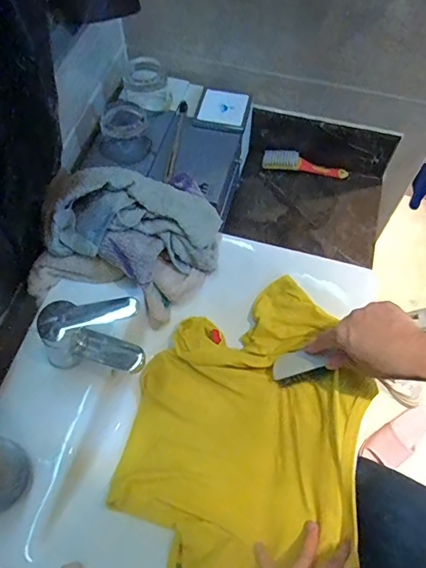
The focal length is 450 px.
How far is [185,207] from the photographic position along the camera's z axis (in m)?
0.59

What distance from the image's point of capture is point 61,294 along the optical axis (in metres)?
0.59

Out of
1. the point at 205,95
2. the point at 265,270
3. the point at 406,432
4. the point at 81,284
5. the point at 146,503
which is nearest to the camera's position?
the point at 146,503

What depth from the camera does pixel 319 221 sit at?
0.81 metres

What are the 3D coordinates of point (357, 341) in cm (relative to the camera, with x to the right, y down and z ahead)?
(15.1, 6.0, 46.8)

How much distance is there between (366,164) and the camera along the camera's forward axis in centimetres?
82.7

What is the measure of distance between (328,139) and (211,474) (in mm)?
606

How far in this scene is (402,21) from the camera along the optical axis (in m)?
0.61

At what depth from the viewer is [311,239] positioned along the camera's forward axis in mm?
798

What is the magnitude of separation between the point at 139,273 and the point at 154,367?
139 millimetres

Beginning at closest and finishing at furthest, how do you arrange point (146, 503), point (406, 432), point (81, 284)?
point (146, 503) → point (81, 284) → point (406, 432)

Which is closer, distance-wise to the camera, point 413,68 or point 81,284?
point 81,284

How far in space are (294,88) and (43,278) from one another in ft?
1.73

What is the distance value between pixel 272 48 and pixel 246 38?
0.148ft

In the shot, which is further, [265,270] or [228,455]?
[265,270]

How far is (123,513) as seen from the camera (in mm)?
502

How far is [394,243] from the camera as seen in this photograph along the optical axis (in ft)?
4.83

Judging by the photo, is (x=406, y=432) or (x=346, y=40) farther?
(x=406, y=432)

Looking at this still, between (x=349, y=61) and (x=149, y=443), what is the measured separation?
63.8 cm

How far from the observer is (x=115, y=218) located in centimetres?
55.7

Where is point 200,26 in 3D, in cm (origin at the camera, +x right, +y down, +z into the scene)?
(-2.1, -42.4, 73.3)

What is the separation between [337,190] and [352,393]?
446 mm

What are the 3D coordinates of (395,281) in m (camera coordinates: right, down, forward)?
(0.593, -0.009, 1.447)
